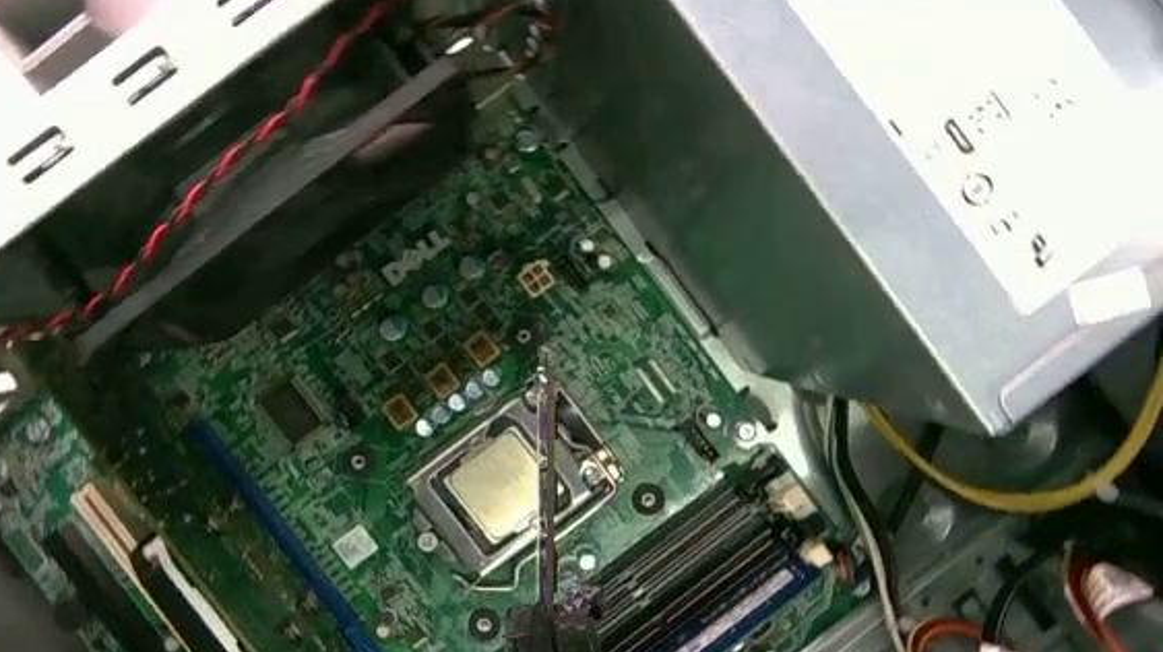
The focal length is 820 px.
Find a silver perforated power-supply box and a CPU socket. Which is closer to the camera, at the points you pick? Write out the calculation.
Silver perforated power-supply box: at (866, 110), depth ~ 15.6 cm
CPU socket: at (476, 492), depth ~ 29.2 cm
Compare the depths: 15.6 < 29.2
Answer: silver perforated power-supply box
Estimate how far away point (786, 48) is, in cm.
15.6
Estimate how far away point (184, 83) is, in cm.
13.8
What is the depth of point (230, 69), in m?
0.138
